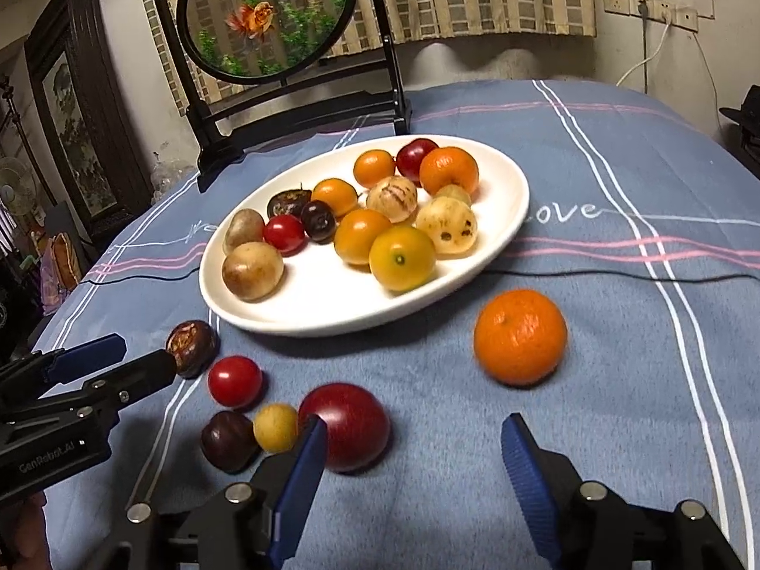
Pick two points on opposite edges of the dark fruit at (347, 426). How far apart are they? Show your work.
True size ~ 3.8 cm
Edges: (319, 387), (372, 462)
Size in pixels = sqrt((372 - 319)**2 + (462 - 387)**2) = 92 px
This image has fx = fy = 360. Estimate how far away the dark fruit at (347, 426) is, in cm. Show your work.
Distance from the camera = focal length * true size / size in pixels = 360 * 3.8 / 92 = 14.9 cm
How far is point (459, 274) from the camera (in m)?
0.175
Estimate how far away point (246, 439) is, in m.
0.157
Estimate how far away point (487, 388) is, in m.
0.169
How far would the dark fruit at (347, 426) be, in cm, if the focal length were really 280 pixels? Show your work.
Distance from the camera = focal length * true size / size in pixels = 280 * 3.8 / 92 = 11.6 cm
